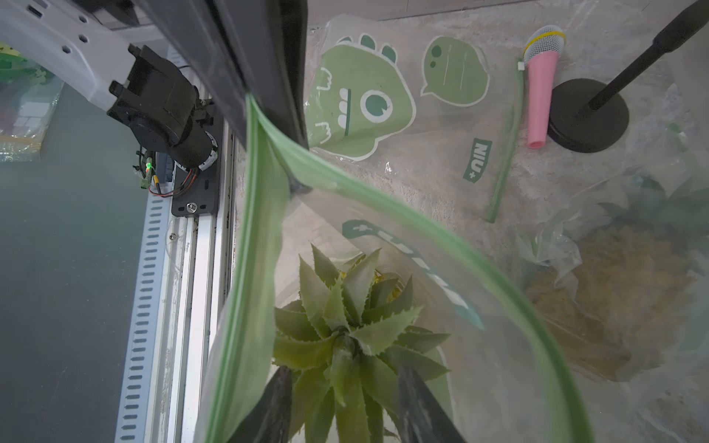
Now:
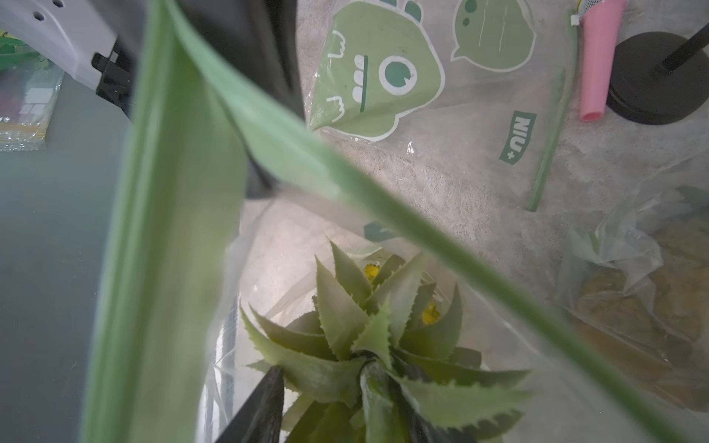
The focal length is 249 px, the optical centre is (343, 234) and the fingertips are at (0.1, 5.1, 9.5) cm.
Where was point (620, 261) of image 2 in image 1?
[552, 261]
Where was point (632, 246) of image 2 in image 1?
[560, 248]
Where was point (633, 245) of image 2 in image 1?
[561, 248]
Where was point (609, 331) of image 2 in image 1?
[547, 318]
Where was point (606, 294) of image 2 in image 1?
[543, 287]
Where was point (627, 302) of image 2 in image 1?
[559, 294]
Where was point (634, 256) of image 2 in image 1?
[562, 256]
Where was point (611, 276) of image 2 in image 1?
[549, 274]
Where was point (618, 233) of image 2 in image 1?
[551, 238]
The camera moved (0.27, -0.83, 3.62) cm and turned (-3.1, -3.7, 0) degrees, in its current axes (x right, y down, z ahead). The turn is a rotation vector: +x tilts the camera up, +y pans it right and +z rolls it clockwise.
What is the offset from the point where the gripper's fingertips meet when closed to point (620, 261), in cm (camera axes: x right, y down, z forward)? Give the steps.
Same point in image 1: (552, 261)
Lens distortion: small
Corrected for the turn = (552, 261) rotated by (3.1, 3.7, 0) degrees = (580, 249)
Shift in x = 580 - 620 = -40 px
Pixels from centre = 580 - 343 = 237 px
Depth = (focal length · move right - pixels from centre · move ahead) / shift = (249 · 0.27 - 237 · 3.62) / (-40) = (67.23 - 857.94) / (-40) = -790.71 / (-40) = 19.8 cm
Right of the camera ≈ 22.1 cm
Down from the camera ≈ 2.0 cm
Offset = (right, down, depth) - fingertips = (22.1, 2.0, 19.8) - (0.1, 5.1, 9.5) = (22.0, -3.1, 10.3) cm
If I closed now, would that point be between the fingertips? no
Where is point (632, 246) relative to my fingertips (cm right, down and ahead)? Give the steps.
Same point in image 1: (560, 248)
Lens distortion: small
Corrected for the turn = (560, 248) rotated by (3.1, 3.7, 0) degrees = (590, 235)
Shift in x = 590 - 632 = -42 px
Pixels from centre = 590 - 343 = 247 px
Depth = (focal length · move right - pixels from centre · move ahead) / shift = (249 · 0.27 - 247 · 3.62) / (-42) = (67.23 - 894.14) / (-42) = -826.91 / (-42) = 19.7 cm
Right of the camera ≈ 23.0 cm
Down from the camera ≈ 0.8 cm
Offset = (right, down, depth) - fingertips = (23.0, 0.8, 19.7) - (0.1, 5.1, 9.5) = (22.9, -4.3, 10.2) cm
If I closed now, would that point be between the fingertips? no
